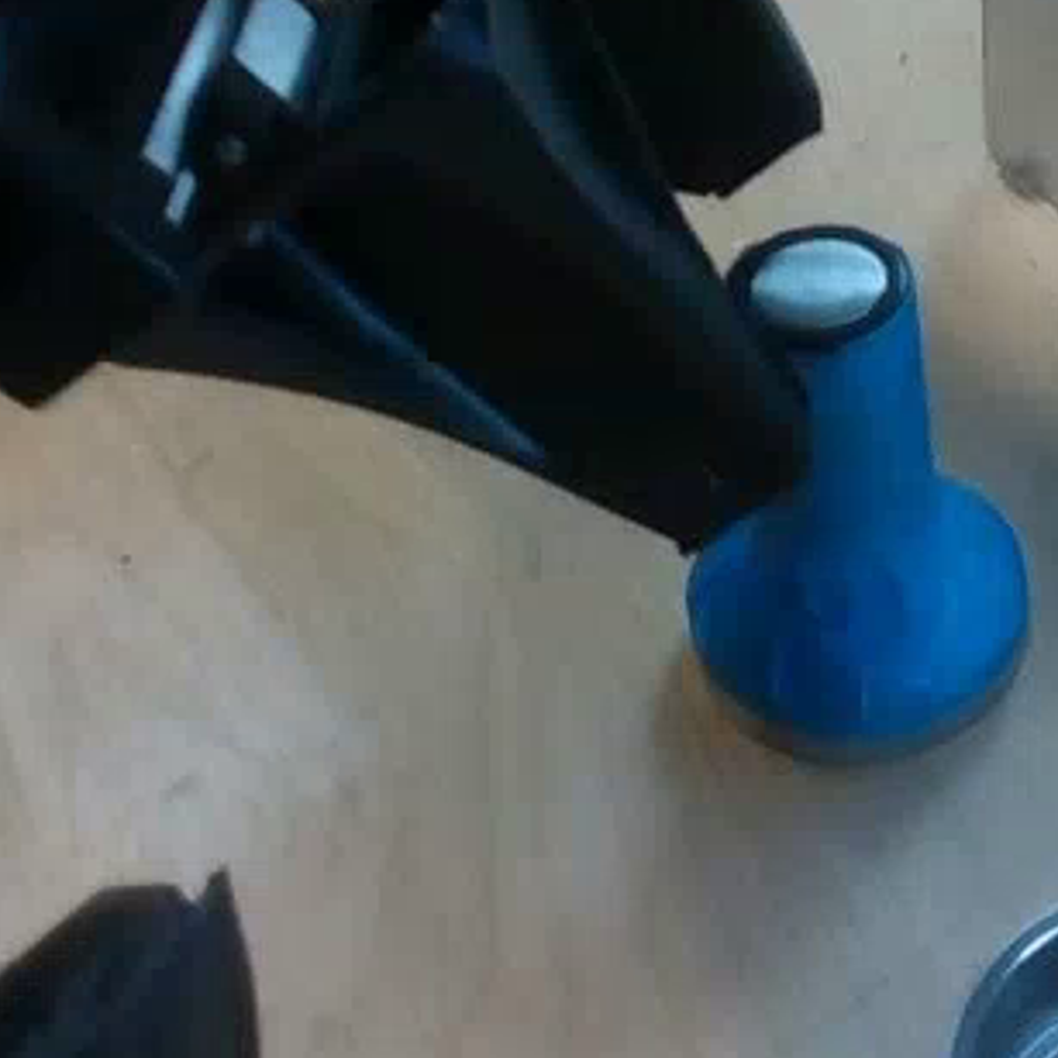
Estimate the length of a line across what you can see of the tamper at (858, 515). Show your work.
Physical size: about 7.6 cm
Edge pixels: (858, 229), (858, 759)
Size in the image = 759 - 229 = 530 px
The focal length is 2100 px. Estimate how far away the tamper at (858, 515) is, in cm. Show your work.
Depth = focal length * physical size / size in the image = 2100 * 7.6 / 530 = 30.1 cm
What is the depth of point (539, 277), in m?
0.207
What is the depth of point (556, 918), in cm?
29.0
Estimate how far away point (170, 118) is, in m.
0.168
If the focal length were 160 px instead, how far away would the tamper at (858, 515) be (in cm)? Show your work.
Depth = focal length * physical size / size in the image = 160 * 7.6 / 530 = 2.3 cm
